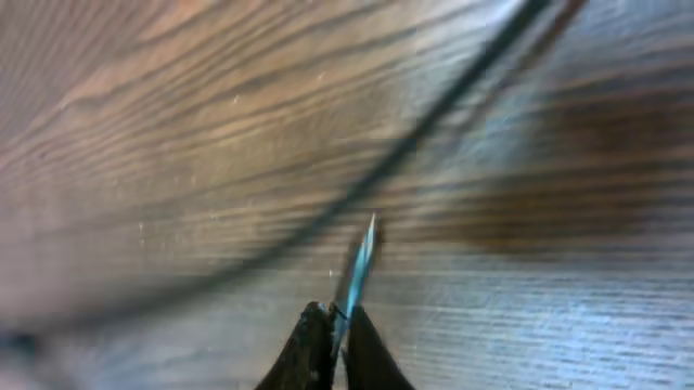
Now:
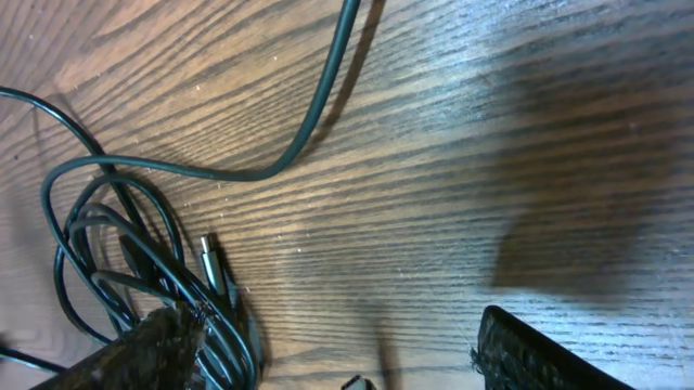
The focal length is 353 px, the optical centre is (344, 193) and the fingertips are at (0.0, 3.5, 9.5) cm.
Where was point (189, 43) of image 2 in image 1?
[230, 55]
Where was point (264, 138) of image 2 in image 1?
[301, 157]
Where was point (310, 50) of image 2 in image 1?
[358, 71]
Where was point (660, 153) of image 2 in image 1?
out of view
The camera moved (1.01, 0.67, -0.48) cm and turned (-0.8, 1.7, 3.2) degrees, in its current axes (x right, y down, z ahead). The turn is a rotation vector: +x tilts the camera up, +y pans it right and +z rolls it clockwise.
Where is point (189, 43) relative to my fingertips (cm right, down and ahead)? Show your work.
Same point in image 1: (230, 55)
Lens distortion: small
Corrected for the turn = (230, 55) rotated by (0.8, -1.7, -3.2) degrees = (210, 55)
Shift in x = 210 − 189 = 21 px
Pixels from centre = 210 − 344 = -134 px
Depth = (focal length × move right − pixels from centre × move ahead) ÷ shift = (353 × 1.01 − (-134) × (-0.48)) ÷ 21 = (356.53 − 64.32) ÷ 21 = 292.21 ÷ 21 = 13.9 cm
Right of the camera = (x − centre x) × depth ÷ focal length = (189 − 344) × 13.9 ÷ 353 = -6.1 cm
Down from the camera = (y − centre y) × depth ÷ focal length = (43 − 193) × 13.9 ÷ 353 = -5.9 cm
Offset = (right, down, depth) − fingertips = (-6.1, -5.9, 13.9) − (0.0, 3.5, 9.5) = (-6.1, -9.4, 4.4) cm
Would closing now pinch that exact spot? no
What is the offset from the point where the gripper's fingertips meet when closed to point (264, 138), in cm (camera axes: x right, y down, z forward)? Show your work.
Same point in image 1: (301, 157)
Lens distortion: small
Corrected for the turn = (301, 157) rotated by (0.8, -1.7, -3.2) degrees = (288, 155)
Shift in x = 288 − 264 = 24 px
Pixels from centre = 288 − 344 = -56 px
Depth = (focal length × move right − pixels from centre × move ahead) ÷ shift = (353 × 1.01 − (-56) × (-0.48)) ÷ 24 = (356.53 − 26.88) ÷ 24 = 329.65 ÷ 24 = 13.7 cm
Right of the camera = (x − centre x) × depth ÷ focal length = (264 − 344) × 13.7 ÷ 353 = -3.1 cm
Down from the camera = (y − centre y) × depth ÷ focal length = (138 − 193) × 13.7 ÷ 353 = -2.1 cm
Offset = (right, down, depth) − fingertips = (-3.1, -2.1, 13.7) − (0.0, 3.5, 9.5) = (-3.1, -5.6, 4.2) cm
Would closing now pinch that exact spot? no
